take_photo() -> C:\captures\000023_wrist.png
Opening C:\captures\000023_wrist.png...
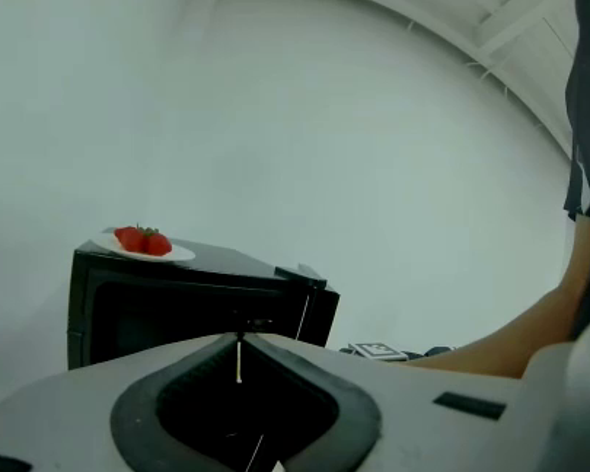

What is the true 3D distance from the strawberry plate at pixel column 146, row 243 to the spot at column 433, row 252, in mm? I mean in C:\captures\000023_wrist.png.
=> 1457 mm
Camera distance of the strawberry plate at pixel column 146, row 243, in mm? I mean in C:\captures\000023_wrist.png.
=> 241 mm
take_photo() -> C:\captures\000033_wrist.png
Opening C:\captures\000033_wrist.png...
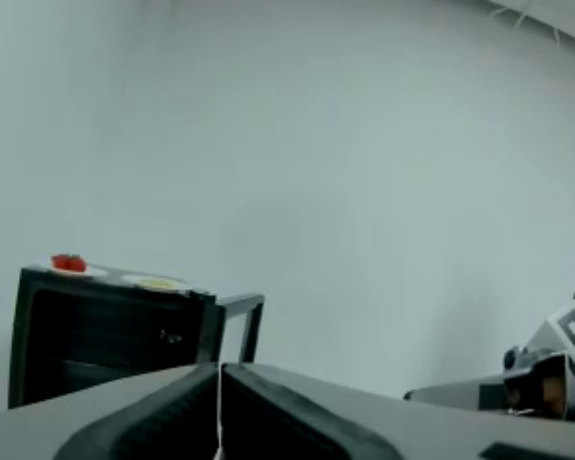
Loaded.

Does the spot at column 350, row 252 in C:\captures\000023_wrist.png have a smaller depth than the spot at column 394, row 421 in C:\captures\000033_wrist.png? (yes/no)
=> No
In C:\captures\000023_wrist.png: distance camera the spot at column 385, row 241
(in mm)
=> 1177 mm
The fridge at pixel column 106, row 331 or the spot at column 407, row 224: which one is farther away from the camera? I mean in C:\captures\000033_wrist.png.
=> The spot at column 407, row 224
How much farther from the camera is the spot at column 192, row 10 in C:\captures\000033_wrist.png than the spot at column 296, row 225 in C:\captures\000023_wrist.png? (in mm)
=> 258 mm
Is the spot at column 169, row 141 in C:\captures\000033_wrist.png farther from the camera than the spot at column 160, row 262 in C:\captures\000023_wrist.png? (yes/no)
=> Yes
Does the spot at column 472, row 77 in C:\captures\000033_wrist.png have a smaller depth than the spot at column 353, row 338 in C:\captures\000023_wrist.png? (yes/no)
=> No
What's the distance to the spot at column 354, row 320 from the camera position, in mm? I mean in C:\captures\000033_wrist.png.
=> 1214 mm
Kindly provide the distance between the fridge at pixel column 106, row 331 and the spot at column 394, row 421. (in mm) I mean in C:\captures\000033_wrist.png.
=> 620 mm
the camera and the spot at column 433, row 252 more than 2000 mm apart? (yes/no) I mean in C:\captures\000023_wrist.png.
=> No
